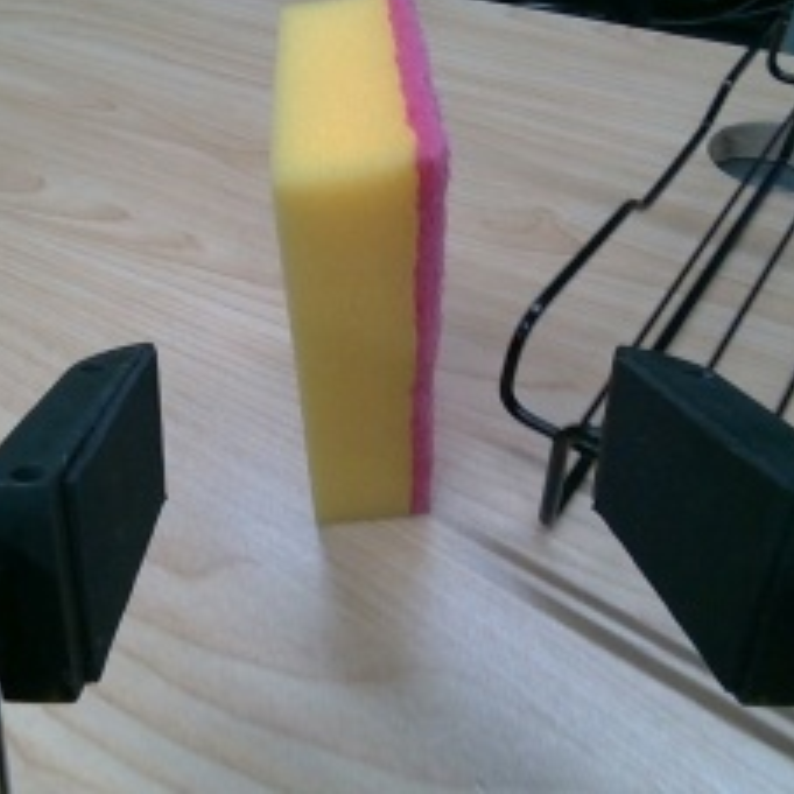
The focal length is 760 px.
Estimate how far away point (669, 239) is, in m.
0.268
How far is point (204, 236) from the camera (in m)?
0.291
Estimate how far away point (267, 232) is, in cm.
28.9
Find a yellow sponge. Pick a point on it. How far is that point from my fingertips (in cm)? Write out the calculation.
Where the fingertips would meet: pixel (380, 418), depth ≈ 11.2 cm
Yellow sponge: pixel (351, 250), depth ≈ 13.3 cm
Forward = object depth - fingertip depth = 13.3 - 11.2 = 2.1 cm
Right of the fingertips ≈ -0.3 cm
Down from the fingertips ≈ -2.8 cm
Straight-line distance = sqrt(forward^2 + right^2 + down^2) = sqrt(2.1^2 + (-0.3)^2 + (-2.8)^2) = 3.5 cm
